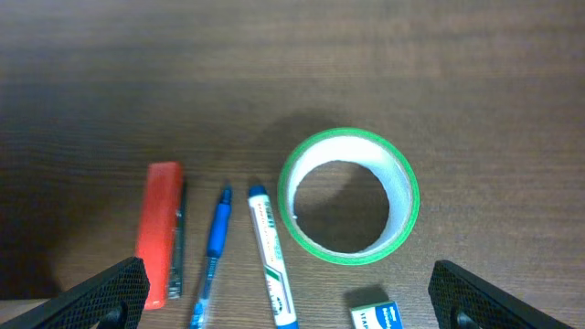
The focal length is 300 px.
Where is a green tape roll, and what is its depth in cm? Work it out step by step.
Location: (354, 145)
Edges: (278, 196), (419, 196)
Size in pixels = 419 − 278 = 141 px
Physical size ≈ 8.9 cm
Distance from the camera = focal length × physical size / size in pixels = 300 × 8.9 / 141 = 18.9 cm
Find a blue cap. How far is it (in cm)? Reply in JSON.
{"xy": [257, 190], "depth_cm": 23.4}
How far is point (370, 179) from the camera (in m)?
0.244
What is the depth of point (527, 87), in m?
0.260
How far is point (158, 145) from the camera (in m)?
0.264
